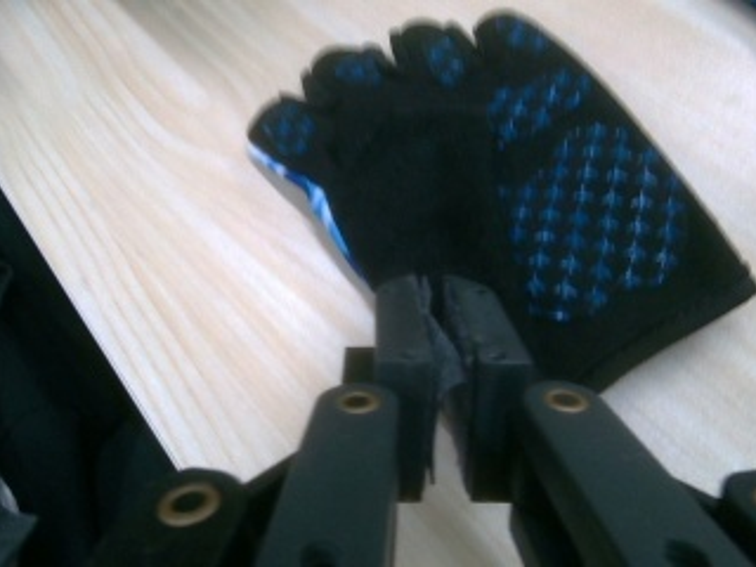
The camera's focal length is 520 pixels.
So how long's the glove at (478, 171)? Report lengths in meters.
0.112 m
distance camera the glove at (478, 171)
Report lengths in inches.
5.1 in
